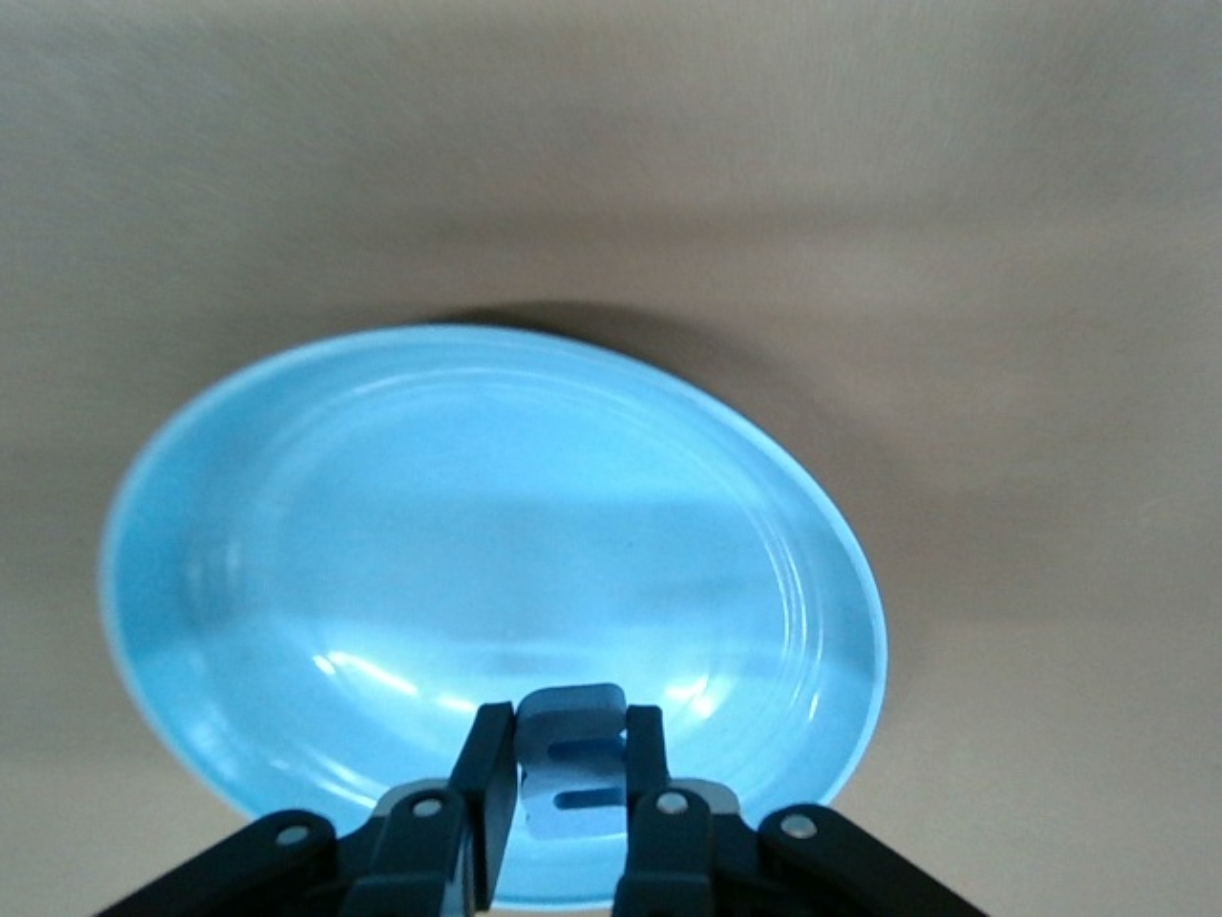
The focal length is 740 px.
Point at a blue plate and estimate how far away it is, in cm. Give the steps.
Pixel: (396, 530)
Opposite edges: (101, 584), (865, 566)
Apparent size = sqrt((865 - 101)^2 + (584 - 566)^2) = 764 px
Real size: about 18.1 cm
Distance from the camera = focal length * real size / apparent size = 740 * 18.1 / 764 = 17.5 cm
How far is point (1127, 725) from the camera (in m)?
0.22
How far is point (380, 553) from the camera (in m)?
0.20
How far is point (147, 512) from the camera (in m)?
0.17
